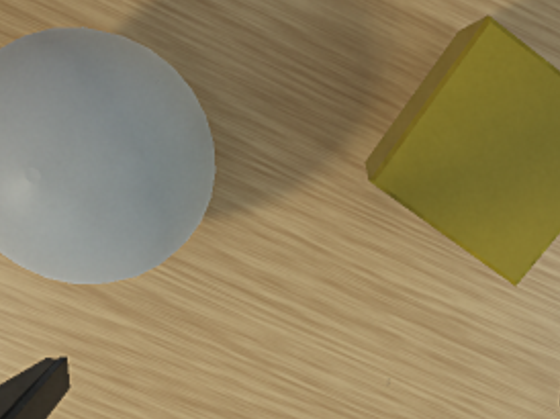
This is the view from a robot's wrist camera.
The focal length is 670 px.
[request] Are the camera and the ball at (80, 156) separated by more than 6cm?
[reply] yes
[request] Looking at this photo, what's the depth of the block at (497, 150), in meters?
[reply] Close to 0.161m.
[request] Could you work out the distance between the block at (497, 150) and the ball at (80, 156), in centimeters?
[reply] About 9.7cm apart.
